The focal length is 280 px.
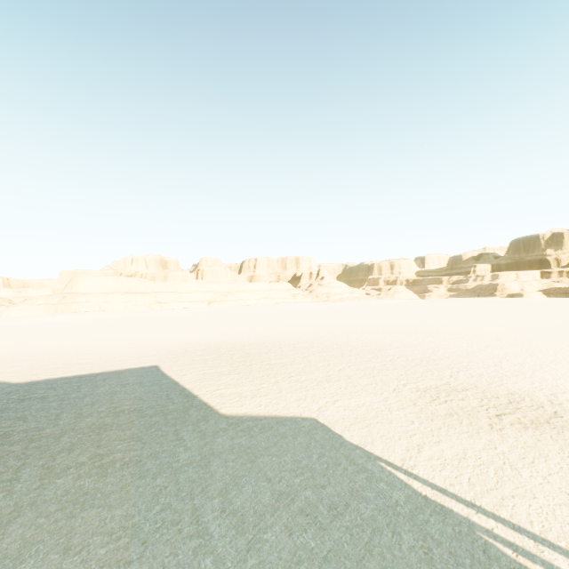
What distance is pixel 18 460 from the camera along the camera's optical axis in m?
7.51

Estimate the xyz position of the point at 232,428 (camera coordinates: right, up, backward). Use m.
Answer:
(-1.64, -4.53, -8.97)

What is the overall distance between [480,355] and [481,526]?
1510 cm

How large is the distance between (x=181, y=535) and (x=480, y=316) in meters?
44.6

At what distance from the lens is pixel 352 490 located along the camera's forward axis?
602 centimetres

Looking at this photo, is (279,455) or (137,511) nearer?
(137,511)

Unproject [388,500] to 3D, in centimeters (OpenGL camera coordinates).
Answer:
(207, -432, -568)

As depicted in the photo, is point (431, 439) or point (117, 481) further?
point (431, 439)

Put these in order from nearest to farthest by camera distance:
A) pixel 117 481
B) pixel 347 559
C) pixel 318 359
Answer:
pixel 347 559 → pixel 117 481 → pixel 318 359

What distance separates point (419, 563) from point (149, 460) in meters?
6.28

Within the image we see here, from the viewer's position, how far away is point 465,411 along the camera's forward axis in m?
9.66

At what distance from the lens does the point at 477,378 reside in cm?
1308

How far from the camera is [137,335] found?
31.1 metres

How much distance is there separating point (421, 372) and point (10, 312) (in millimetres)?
87074

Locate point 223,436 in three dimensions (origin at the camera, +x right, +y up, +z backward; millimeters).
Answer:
(-1804, -4518, -8430)

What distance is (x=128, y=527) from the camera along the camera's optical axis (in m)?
5.22

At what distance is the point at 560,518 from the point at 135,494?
26.9 feet

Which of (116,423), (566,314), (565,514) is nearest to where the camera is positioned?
(565,514)

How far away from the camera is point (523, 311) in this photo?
4494cm

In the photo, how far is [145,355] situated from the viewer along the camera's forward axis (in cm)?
2058

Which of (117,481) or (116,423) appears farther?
(116,423)

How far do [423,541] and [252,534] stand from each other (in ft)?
9.51

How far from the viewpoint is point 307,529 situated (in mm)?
5059
